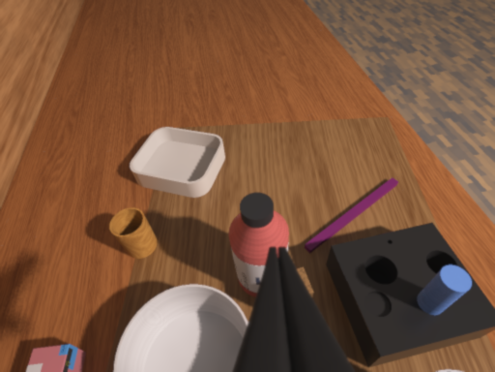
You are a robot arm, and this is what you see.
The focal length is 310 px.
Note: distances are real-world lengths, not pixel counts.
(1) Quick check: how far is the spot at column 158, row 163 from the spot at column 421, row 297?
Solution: 40 cm
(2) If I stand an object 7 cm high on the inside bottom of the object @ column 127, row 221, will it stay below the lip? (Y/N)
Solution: N
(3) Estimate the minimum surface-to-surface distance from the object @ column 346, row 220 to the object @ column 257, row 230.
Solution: 3 cm
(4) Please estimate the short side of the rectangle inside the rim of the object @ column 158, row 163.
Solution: 10 cm
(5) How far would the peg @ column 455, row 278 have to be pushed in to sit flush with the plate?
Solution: 6 cm
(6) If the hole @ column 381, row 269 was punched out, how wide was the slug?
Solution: 3 cm
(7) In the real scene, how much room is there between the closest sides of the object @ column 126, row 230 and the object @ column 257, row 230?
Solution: 11 cm
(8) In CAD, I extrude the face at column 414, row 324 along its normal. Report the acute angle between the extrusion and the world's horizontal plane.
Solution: 90°
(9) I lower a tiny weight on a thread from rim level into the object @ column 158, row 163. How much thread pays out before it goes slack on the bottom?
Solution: 3 cm
